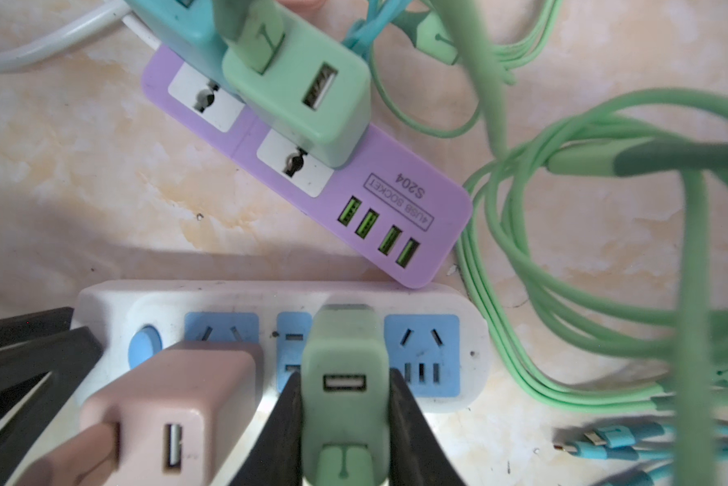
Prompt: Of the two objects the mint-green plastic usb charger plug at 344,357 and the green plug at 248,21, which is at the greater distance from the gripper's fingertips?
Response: green plug

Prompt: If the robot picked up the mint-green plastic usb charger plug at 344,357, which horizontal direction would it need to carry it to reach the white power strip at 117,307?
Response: left

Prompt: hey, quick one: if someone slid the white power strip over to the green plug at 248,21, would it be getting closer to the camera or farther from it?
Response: closer

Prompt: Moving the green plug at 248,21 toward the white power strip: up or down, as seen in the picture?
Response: down

